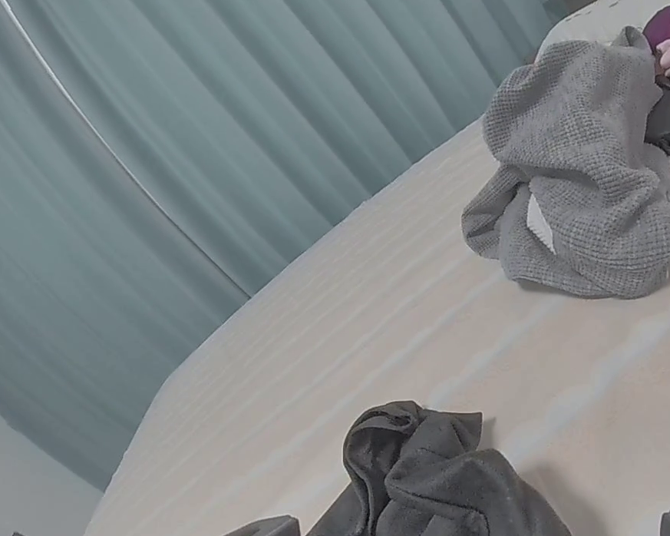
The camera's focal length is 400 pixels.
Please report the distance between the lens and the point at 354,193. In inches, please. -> Looking through the camera, the point at 354,193 is about 57 inches away.
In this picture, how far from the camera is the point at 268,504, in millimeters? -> In camera coordinates, the point at 268,504 has a depth of 291 millimeters.
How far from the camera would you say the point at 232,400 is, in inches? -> Relative to the camera, the point at 232,400 sits at a depth of 23 inches.
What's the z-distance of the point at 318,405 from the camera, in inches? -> Relative to the camera, the point at 318,405 sits at a depth of 14 inches.
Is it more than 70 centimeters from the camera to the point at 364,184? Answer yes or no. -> yes
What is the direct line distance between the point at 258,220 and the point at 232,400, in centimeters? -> The estimated distance from the point at 232,400 to the point at 258,220 is 101 centimeters.
